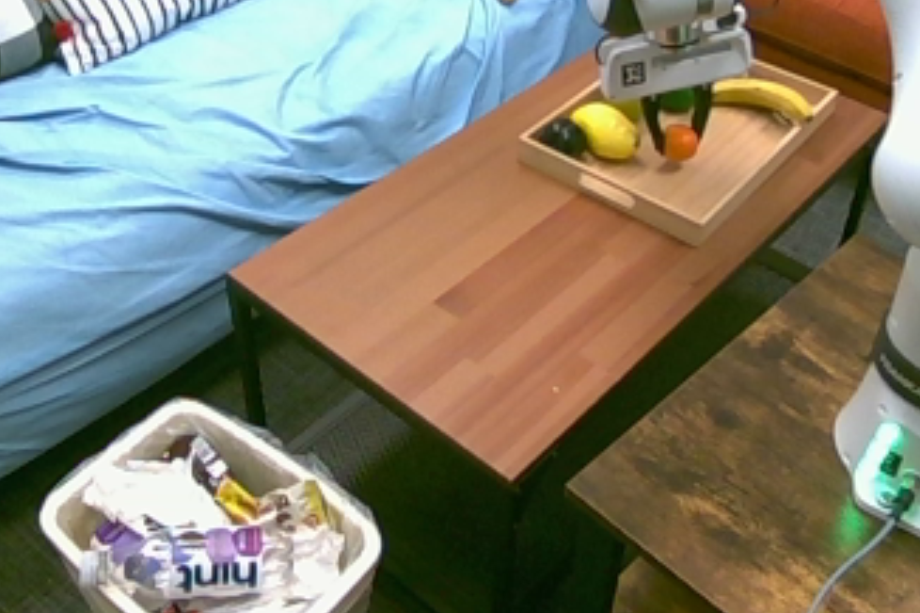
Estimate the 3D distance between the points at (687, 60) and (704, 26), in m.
0.059
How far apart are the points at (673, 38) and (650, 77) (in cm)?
6.8
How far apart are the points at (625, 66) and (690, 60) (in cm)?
8.7
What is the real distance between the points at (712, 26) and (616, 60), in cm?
12.6
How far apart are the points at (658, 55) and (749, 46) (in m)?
0.119
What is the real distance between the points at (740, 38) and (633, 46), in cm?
14.1
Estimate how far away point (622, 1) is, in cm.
124.8
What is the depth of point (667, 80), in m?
1.446
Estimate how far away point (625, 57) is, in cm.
142.0
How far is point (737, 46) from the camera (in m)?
1.443
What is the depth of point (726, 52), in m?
1.444
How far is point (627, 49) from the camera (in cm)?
141.6
